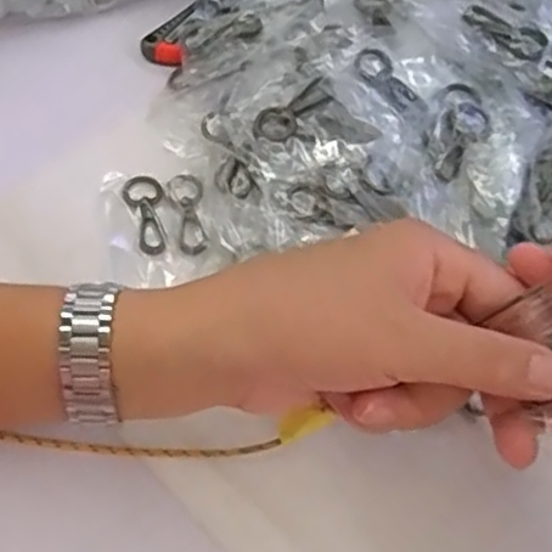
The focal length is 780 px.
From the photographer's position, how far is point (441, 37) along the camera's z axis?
47.0 cm

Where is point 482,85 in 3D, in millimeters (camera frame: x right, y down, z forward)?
(114, -110, 466)

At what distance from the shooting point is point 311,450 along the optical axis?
0.401 metres

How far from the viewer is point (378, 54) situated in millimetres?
452

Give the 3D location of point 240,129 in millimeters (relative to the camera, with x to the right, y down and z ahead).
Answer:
(-22, -83, 436)

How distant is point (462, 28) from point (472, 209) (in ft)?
0.388

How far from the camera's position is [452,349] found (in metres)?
0.315

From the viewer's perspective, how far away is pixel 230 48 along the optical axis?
0.471 metres

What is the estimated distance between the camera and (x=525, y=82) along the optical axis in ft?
1.542

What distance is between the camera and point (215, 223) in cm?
42.6

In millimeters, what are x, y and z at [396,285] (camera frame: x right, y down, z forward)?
(45, 3, 316)

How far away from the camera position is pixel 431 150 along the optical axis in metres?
0.432

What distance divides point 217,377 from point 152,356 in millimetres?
27

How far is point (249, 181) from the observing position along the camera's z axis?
44.2 centimetres

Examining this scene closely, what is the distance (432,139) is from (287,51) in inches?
3.84
